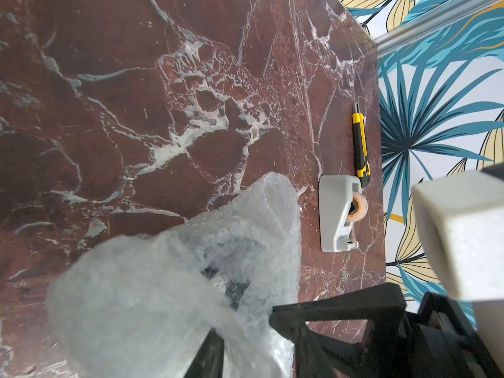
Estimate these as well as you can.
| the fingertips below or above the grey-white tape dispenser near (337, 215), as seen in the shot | below |
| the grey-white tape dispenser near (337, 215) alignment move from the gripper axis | 12.5 centimeters to the right / 9.0 centimeters down |
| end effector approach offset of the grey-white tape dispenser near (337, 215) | 24.8 centimeters |
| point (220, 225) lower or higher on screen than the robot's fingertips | higher |
